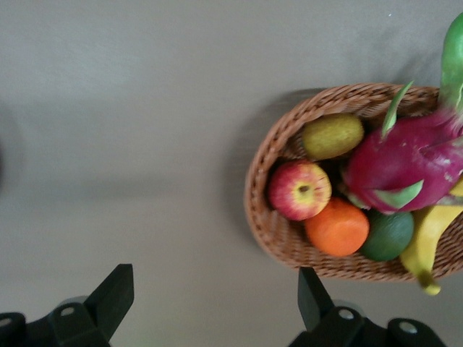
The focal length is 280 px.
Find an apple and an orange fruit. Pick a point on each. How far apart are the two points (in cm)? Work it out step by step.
Apple: pixel (299, 186), depth ≈ 31.4 cm
Orange fruit: pixel (336, 231), depth ≈ 32.5 cm
Offset across the image ≈ 7.1 cm
Depth offset = 32.5 - 31.4 = 1.1 cm
Total distance = √(offset across the image² + depth offset²) = √(7.1² + 1.1²) = 7.2 cm
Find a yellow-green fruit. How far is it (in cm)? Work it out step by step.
Position in the image: (333, 134)
Edge pixels: (304, 146), (361, 123)
Size in the image = √((361 - 304)² + (146 - 123)²) = 61 px
Actual size ≈ 6.4 cm
Distance = focal length · actual size / size in the image = 280 · 6.4 / 61 = 29.4 cm
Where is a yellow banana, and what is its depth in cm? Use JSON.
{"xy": [432, 220], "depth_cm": 34.7}
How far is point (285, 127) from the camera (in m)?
0.30
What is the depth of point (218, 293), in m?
0.45
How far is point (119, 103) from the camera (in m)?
0.34
